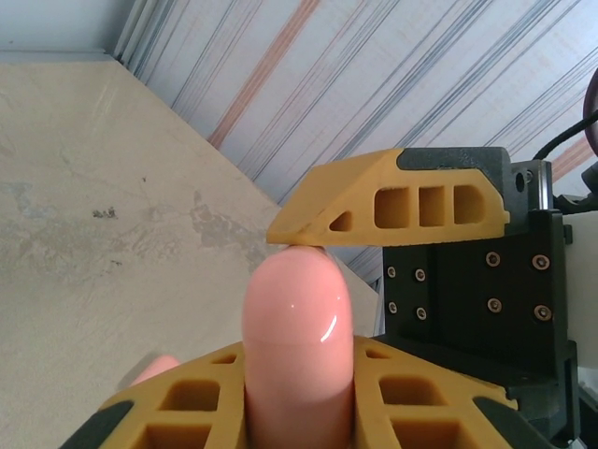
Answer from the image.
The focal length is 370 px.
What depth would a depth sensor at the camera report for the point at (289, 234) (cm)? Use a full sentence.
The distance between the lens and the point at (289, 234) is 8.9 centimetres.
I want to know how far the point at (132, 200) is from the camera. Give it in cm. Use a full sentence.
The distance from the camera to the point at (132, 200) is 49.4 centimetres.
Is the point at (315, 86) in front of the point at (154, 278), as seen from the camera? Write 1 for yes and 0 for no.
0
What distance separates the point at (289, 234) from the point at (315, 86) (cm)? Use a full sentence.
As the crow flies, the point at (289, 234) to the point at (315, 86) is 66.6 centimetres.
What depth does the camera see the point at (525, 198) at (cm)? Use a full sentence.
The point at (525, 198) has a depth from the camera of 11.4 centimetres.
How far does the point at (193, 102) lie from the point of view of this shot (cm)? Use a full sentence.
The point at (193, 102) appears at a camera distance of 77.7 centimetres.
